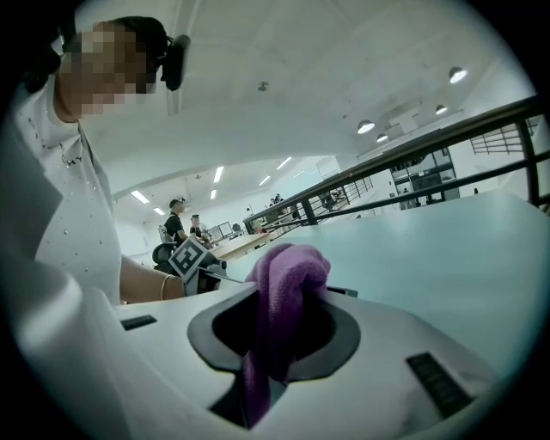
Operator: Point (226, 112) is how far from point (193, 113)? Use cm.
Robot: Just about 67 centimeters.
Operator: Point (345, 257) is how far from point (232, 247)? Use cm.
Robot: Just about 134 centimeters.
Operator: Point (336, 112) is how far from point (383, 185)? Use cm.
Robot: Just about 407 centimeters.
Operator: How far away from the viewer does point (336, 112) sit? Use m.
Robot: Roughly 3.08 meters from the viewpoint.
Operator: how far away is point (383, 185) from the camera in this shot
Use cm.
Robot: 494 centimeters or so.
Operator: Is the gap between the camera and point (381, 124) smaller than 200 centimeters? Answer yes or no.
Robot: no
